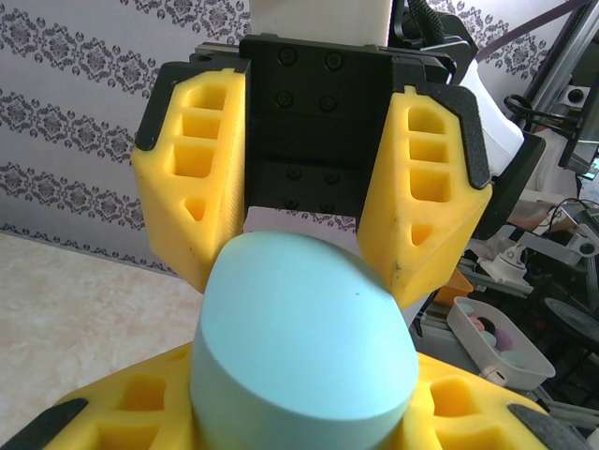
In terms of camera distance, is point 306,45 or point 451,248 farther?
point 306,45

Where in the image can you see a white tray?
[497,342]

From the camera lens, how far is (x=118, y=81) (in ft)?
2.109

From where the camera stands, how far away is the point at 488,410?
6.2cm

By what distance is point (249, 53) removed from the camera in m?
0.127

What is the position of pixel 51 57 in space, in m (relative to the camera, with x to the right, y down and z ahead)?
(-0.412, -0.289, 0.619)

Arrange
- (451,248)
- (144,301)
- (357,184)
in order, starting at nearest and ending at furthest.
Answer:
1. (451,248)
2. (357,184)
3. (144,301)

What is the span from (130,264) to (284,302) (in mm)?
780

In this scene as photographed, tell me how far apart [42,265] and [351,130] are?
0.678 meters

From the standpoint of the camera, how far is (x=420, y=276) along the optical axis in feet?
0.282

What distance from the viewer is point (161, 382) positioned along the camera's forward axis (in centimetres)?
7.1

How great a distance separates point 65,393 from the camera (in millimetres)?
452

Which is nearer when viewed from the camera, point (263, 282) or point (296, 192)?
point (263, 282)

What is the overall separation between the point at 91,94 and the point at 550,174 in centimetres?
79.5

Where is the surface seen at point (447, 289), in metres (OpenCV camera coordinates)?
(0.427, 0.169, 1.013)

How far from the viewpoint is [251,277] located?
0.240 ft

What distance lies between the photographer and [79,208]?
29.08 inches

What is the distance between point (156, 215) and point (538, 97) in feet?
2.655
